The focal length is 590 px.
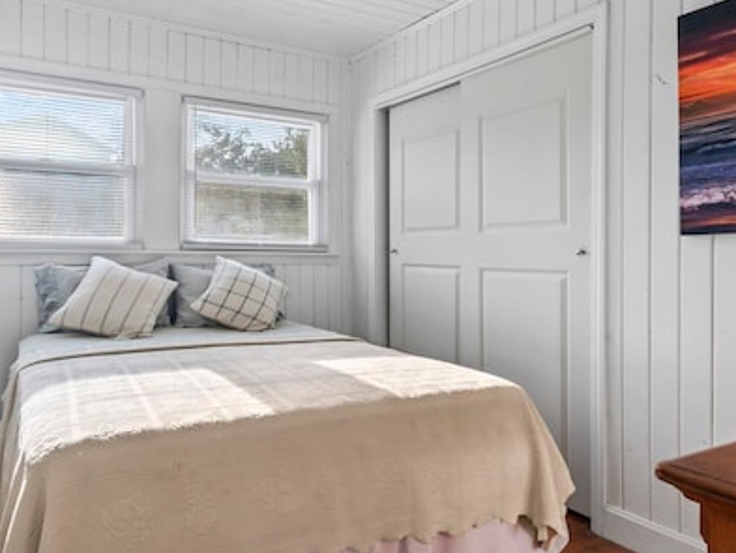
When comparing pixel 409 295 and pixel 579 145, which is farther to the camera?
pixel 409 295

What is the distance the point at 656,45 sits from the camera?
225 cm

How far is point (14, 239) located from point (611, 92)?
2.94m

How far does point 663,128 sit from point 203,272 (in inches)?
90.3

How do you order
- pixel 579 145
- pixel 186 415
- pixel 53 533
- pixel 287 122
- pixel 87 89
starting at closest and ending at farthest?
pixel 53 533
pixel 186 415
pixel 579 145
pixel 87 89
pixel 287 122

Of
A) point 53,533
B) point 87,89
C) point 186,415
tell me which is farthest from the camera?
point 87,89

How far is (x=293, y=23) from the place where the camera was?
342 centimetres

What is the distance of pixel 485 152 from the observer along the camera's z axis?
3.06 metres

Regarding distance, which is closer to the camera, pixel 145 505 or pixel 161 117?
pixel 145 505

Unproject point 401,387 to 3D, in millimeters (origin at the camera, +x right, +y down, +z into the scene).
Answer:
(100, 344, 1840)

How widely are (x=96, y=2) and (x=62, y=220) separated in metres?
1.17

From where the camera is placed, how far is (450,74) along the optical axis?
321 cm

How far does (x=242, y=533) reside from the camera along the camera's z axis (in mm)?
1387

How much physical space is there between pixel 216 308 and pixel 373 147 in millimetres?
1516

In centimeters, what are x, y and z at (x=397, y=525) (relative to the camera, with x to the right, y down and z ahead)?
(8, 68, 163)

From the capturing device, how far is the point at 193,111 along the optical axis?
351cm

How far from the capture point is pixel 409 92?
351 centimetres

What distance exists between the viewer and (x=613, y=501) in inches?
94.9

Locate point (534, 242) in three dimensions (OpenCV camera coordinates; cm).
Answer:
(77, -16, 279)

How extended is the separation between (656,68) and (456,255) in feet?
4.34

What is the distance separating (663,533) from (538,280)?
112cm

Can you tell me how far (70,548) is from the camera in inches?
46.5

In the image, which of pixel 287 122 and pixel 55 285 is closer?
pixel 55 285
